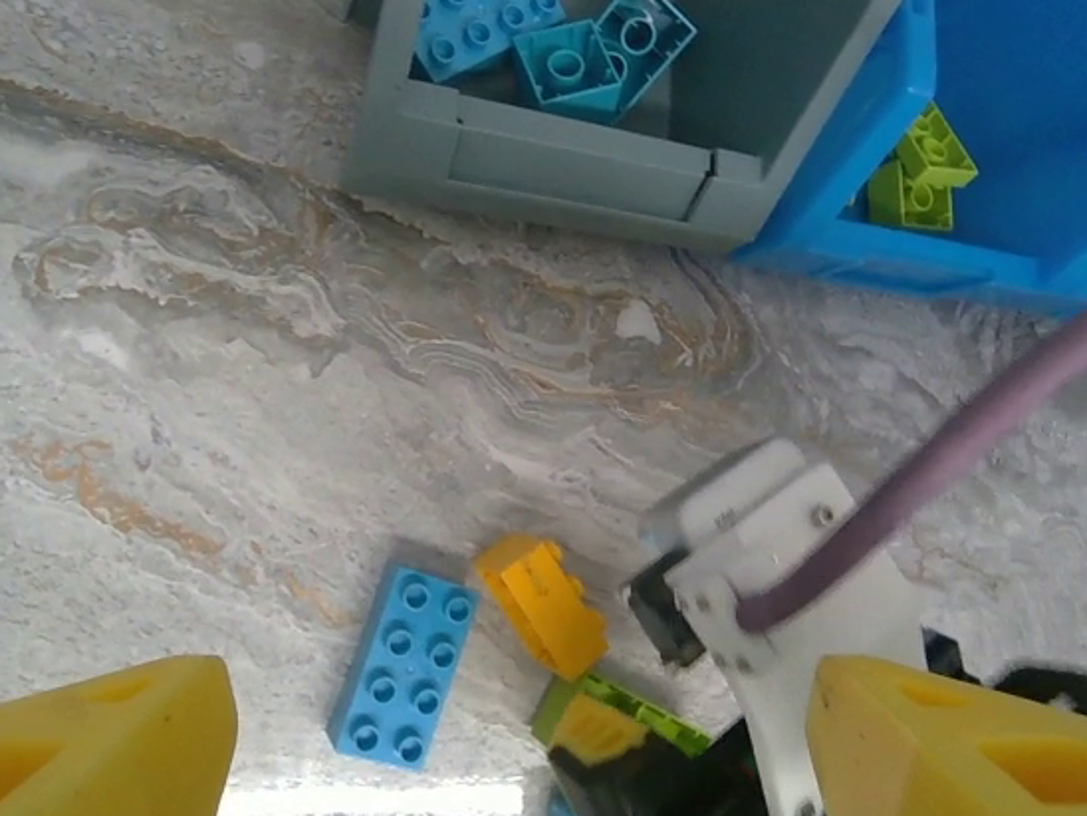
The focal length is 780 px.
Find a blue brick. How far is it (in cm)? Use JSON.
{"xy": [395, 687], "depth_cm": 25.7}
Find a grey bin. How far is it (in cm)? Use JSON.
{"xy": [788, 6], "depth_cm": 26.7}
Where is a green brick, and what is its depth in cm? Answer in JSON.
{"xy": [933, 155], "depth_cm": 34.5}
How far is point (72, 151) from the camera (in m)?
0.253
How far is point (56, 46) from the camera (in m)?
0.253
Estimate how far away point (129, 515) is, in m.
0.253
